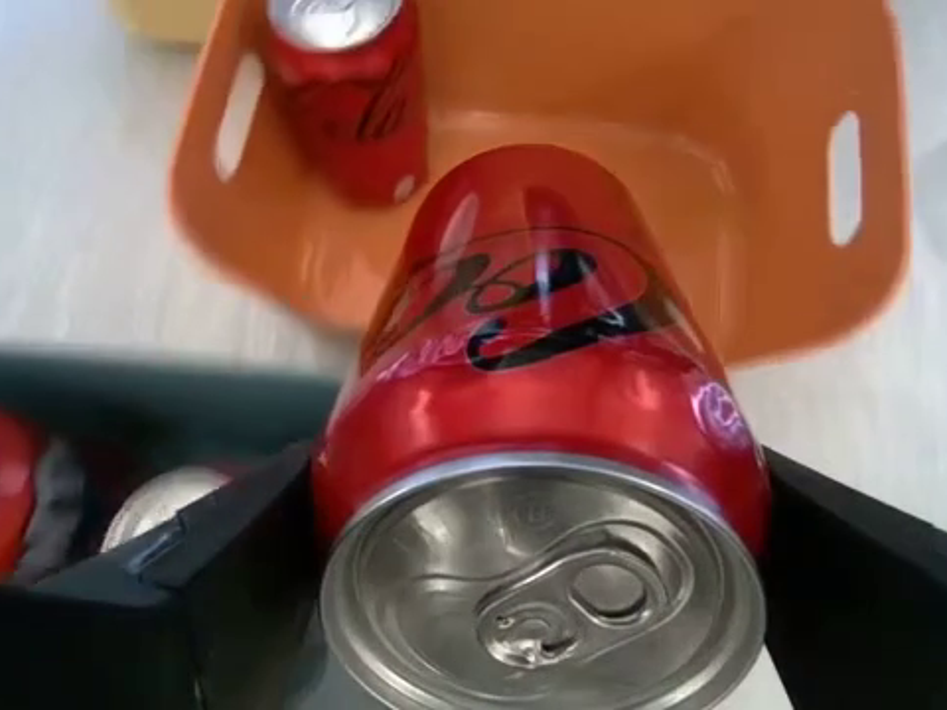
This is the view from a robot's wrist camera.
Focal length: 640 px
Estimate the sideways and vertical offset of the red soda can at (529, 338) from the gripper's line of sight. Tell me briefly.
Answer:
Roughly 0.1 cm right and 3.0 cm up.
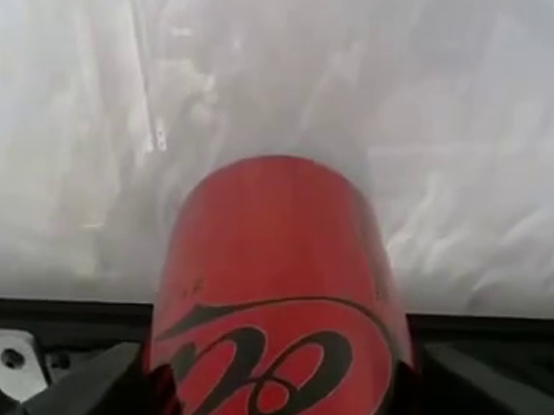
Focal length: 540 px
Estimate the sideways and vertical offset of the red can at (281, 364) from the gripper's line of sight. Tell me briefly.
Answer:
Roughly 0.1 cm right and 1.2 cm up.
